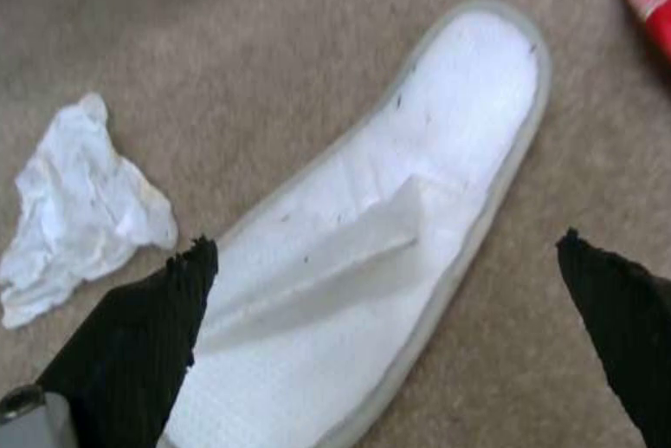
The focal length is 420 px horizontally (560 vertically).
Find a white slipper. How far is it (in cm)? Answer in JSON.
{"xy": [356, 275], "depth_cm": 19.2}
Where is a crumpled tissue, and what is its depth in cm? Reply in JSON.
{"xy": [78, 205], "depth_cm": 24.6}
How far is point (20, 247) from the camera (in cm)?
24.1
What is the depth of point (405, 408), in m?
0.193
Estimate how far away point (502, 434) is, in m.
0.185
